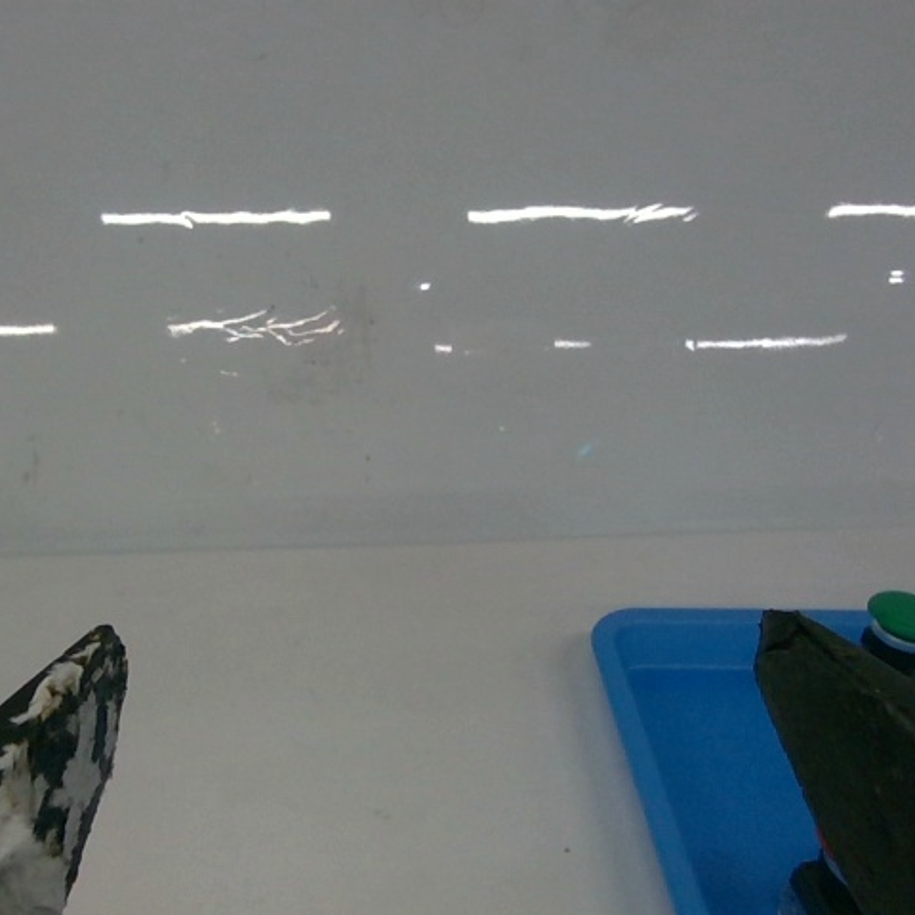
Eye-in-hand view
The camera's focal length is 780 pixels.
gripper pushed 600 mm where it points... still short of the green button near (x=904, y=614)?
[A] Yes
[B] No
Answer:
[B] No
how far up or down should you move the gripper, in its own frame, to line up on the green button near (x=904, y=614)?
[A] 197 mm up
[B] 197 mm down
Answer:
[B] 197 mm down
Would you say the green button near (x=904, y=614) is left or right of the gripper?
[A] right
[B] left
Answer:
[A] right
